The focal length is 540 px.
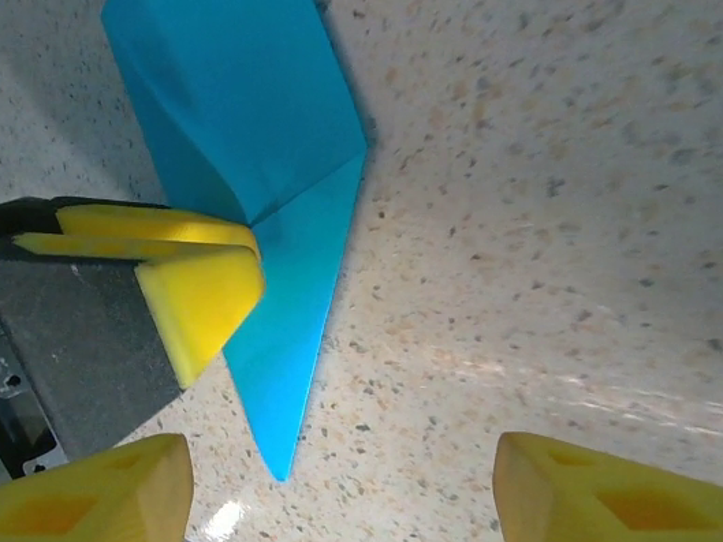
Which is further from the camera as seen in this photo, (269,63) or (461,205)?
(269,63)

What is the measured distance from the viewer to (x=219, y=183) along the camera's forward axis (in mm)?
187

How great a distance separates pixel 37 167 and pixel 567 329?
0.263 m

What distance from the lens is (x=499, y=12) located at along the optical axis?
0.123 metres

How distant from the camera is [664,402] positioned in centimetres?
12.4

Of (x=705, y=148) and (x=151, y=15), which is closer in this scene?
(x=705, y=148)

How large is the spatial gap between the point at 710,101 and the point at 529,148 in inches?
1.39

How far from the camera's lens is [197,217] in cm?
17.7

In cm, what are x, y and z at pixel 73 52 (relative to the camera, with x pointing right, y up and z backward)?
(-12.5, 9.5, -22.3)

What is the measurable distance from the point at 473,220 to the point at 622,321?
0.137 ft

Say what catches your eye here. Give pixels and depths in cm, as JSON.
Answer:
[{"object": "paper", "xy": [237, 79], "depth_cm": 17.1}]

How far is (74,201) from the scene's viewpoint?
17.8 centimetres

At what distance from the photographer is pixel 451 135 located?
0.136 meters

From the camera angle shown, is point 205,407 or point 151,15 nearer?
point 151,15

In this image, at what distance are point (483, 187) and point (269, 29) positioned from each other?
0.267 feet

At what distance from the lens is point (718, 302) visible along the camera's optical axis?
0.113 m

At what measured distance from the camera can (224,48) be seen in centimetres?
17.1

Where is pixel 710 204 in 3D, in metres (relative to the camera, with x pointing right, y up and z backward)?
(0.070, 0.013, -0.110)
